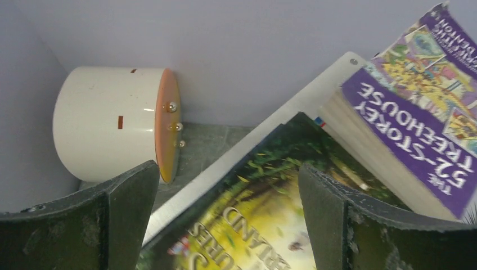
How far forward of the tool tip is the white cylinder @ (106, 130), along the tool axis?
[A] 841 millimeters
[B] 386 millimeters
[C] 177 millimeters
Answer:
C
Is the white cylinder @ (106, 130) located at the right of the gripper, in this picture?
[A] Yes
[B] No
Answer:
B
